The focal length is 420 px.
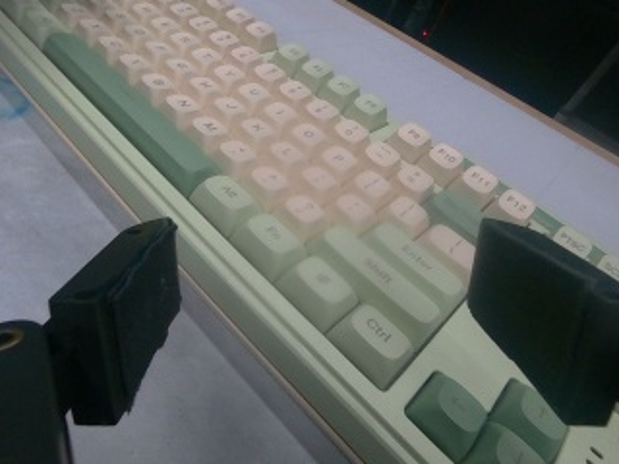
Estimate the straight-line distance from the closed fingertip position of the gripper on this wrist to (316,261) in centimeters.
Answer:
2.8

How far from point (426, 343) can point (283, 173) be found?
8.5 centimetres

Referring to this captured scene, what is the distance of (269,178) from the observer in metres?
0.162

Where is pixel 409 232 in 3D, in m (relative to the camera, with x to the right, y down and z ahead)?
(0.039, 0.000, 0.168)

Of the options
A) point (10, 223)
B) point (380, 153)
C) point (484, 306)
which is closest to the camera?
point (484, 306)

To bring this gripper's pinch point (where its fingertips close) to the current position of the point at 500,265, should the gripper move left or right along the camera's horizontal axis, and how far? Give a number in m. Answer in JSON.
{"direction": "right", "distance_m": 0.036}

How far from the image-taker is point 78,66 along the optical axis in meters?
0.179

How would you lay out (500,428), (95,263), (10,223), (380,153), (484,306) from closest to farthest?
(95,263) → (484,306) → (500,428) → (10,223) → (380,153)

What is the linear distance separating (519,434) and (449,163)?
118mm

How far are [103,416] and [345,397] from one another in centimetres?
7.1

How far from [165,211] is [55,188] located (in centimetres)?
5.4

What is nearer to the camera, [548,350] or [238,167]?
[548,350]

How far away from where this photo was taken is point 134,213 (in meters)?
0.162

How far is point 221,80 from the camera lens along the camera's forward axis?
0.673 ft

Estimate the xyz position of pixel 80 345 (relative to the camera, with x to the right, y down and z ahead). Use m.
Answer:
(-0.036, 0.018, 0.064)

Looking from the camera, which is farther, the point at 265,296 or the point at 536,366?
the point at 265,296

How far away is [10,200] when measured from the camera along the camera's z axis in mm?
153

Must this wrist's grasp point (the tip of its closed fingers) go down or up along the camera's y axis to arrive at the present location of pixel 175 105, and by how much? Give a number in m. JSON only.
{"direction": "up", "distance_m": 0.061}

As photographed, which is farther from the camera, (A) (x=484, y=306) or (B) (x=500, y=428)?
(B) (x=500, y=428)

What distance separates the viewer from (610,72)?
1307mm

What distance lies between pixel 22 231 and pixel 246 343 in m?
0.090

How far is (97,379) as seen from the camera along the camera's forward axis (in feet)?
0.212

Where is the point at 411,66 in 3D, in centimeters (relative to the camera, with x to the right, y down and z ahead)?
(9.3, -15.3, 39.2)

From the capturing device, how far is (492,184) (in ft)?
0.634

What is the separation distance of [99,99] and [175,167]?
54mm

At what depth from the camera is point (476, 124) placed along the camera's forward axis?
343 millimetres

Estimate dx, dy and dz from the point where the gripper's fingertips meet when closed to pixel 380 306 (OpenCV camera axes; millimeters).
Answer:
(19, 18, 27)
